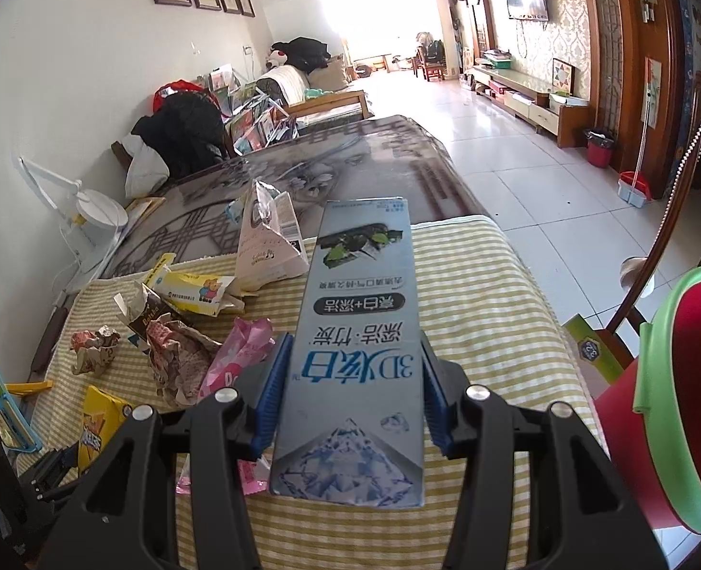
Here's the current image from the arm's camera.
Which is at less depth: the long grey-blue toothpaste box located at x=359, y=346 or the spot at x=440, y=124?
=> The long grey-blue toothpaste box located at x=359, y=346
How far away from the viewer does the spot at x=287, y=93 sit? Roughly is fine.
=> About 1.8 m
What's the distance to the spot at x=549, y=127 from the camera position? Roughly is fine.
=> About 1.7 m
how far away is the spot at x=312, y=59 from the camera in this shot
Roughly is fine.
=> About 2.5 m
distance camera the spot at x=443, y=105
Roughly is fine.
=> About 2.7 m
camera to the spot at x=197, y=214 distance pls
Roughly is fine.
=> About 0.5 m
